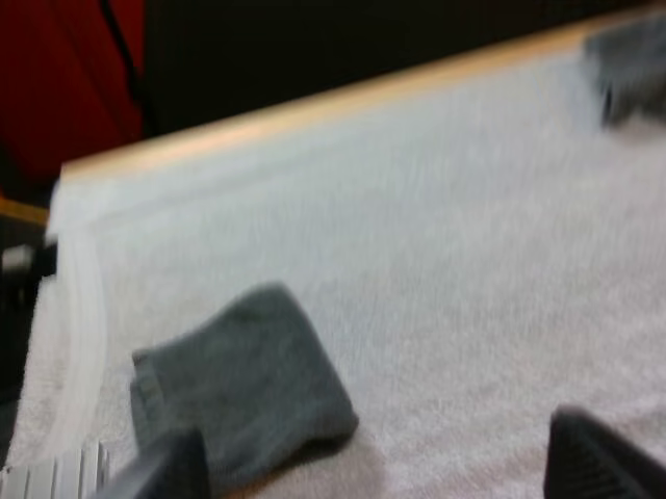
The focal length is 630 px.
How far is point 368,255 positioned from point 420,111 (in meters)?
0.194

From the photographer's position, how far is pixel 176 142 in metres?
0.698

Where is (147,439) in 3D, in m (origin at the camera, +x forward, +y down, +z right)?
(0.451, 0.126, -0.141)

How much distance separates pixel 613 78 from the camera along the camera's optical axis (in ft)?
1.992

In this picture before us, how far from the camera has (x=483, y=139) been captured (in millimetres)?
601

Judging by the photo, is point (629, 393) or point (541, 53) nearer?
point (629, 393)

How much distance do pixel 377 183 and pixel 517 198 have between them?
0.422 feet

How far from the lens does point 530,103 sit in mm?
620

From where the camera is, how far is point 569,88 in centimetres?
62.2

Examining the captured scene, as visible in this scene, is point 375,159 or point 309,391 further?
point 375,159

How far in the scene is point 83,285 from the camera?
1.906ft

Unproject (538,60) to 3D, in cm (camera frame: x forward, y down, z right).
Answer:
(66.2, -20.8, 19.8)

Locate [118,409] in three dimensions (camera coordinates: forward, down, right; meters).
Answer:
(0.482, 0.112, -0.173)

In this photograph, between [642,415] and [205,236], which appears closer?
[642,415]

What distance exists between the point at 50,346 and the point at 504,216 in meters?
0.397

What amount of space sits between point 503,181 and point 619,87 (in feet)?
0.512

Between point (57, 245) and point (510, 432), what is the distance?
18.19 inches

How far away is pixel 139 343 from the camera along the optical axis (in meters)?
0.521

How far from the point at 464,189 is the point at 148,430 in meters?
0.326

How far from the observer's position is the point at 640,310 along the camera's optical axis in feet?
1.471

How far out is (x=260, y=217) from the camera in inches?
23.37
